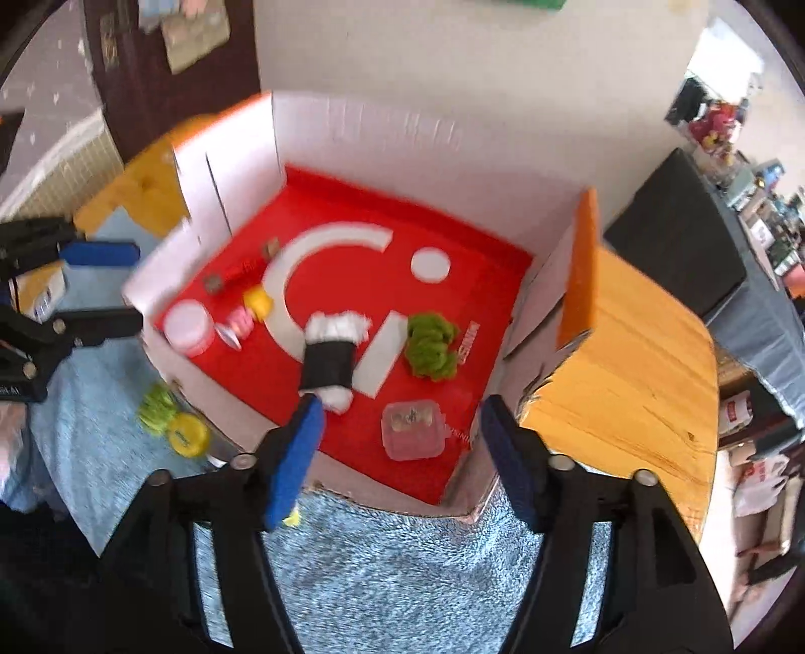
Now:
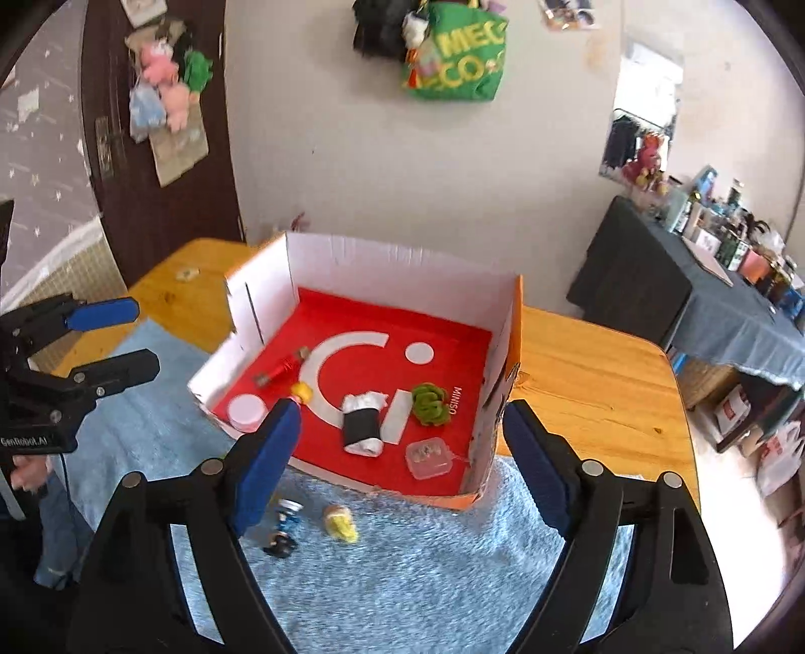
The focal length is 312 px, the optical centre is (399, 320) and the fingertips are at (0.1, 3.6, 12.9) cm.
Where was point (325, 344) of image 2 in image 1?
[305, 240]
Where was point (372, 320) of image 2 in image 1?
[375, 214]
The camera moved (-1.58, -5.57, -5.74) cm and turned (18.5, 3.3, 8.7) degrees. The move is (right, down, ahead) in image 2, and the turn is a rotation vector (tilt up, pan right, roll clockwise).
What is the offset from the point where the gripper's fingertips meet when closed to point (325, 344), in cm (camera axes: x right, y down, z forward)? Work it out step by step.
Match in image 1: (305, 240)
Lens distortion: too large to triangulate
Depth by eye ≈ 36.2 cm
Right of the camera ≈ -8.8 cm
Down from the camera ≈ 2.9 cm
Offset = (right, down, depth) − fingertips = (-8.8, 2.9, 36.2) − (0.1, 3.6, 12.9) = (-8.9, -0.7, 23.3) cm
Would the fingertips close on that exact spot? no
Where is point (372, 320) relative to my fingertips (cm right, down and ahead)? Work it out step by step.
Match in image 1: (375, 214)
Lens distortion: too large to triangulate
Depth by eye ≈ 39.2 cm
Right of the camera = (x − centre x) × depth / focal length = (372 − 399) × 39.2 / 312 = -3.4 cm
Down from the camera = (y − centre y) × depth / focal length = (320 − 320) × 39.2 / 312 = 0.0 cm
Offset = (right, down, depth) − fingertips = (-3.4, 0.0, 39.2) − (0.1, 3.6, 12.9) = (-3.5, -3.6, 26.3) cm
Would the fingertips close on that exact spot? no
